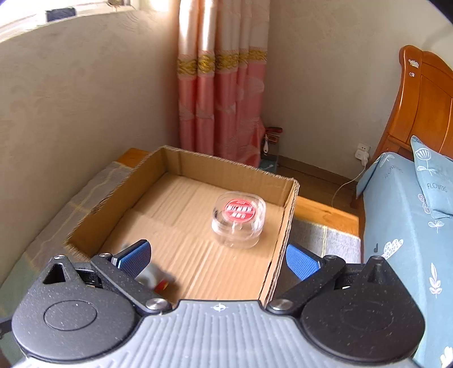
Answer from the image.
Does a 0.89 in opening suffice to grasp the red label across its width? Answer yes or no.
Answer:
no
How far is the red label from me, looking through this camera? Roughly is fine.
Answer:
approximately 11 in
